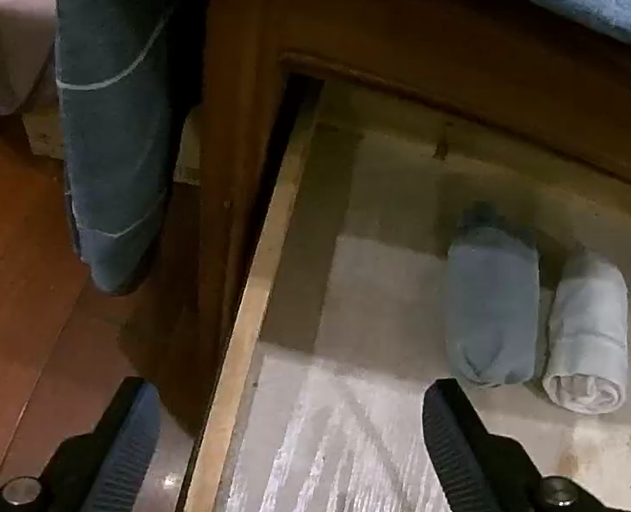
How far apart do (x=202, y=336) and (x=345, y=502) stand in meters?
0.234

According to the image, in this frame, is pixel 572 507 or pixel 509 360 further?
pixel 509 360

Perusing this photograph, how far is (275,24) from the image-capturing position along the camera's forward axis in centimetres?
17.6

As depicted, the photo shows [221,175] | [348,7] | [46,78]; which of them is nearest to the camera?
[348,7]

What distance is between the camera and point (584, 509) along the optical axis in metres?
0.069

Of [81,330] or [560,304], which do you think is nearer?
[560,304]

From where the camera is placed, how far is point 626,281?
0.352 m

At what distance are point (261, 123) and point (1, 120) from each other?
0.577 m

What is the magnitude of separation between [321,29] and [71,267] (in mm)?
472

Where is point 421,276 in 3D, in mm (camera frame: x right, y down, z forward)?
(65, 13, 319)

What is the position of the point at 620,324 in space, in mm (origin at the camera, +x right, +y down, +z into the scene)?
(178, 41, 271)

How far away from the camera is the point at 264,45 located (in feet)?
0.606

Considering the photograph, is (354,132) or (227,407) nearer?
(227,407)

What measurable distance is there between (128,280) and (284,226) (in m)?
0.171

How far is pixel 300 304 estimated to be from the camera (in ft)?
0.966

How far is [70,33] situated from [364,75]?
0.343 feet

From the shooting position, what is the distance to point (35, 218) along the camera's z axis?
1.849 feet

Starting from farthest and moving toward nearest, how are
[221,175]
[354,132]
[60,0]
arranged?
1. [354,132]
2. [221,175]
3. [60,0]

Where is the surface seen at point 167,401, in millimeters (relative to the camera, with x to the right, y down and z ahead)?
(-147, 147, 501)

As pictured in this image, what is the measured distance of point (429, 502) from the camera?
0.256 meters

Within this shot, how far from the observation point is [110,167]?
0.219 meters

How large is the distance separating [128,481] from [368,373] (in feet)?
0.680

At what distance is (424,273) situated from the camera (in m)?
0.321
